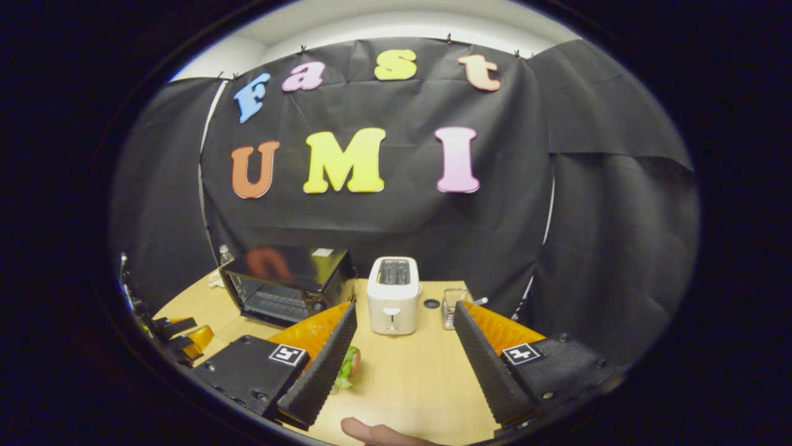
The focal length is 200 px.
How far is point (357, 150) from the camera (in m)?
0.77
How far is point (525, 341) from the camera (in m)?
0.07
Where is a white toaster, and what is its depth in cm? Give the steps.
Position in the image: (394, 285)
Endpoints: (367, 295), (419, 295)
Apparent span = 419 - 367 = 52 px
Physical span: about 12.2 cm
Depth = focal length * physical span / apparent span = 200 * 12.2 / 52 = 46.9 cm
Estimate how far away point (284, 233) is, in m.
0.86
